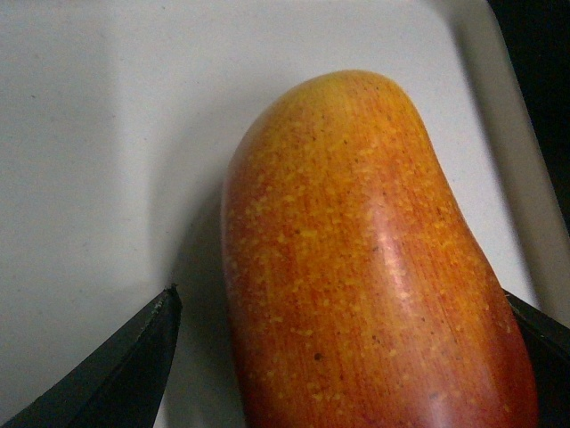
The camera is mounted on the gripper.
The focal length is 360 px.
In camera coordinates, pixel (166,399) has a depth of 90 millimetres.
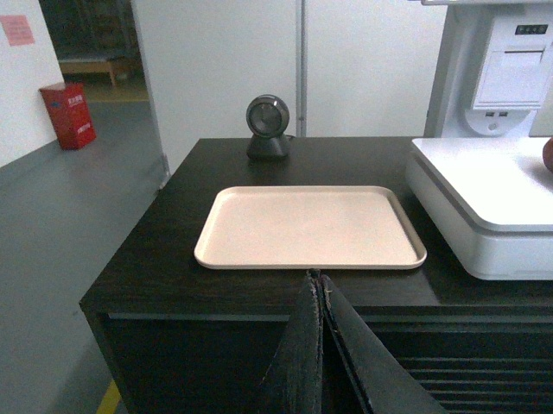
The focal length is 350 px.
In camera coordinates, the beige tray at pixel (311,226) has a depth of 528 millimetres.
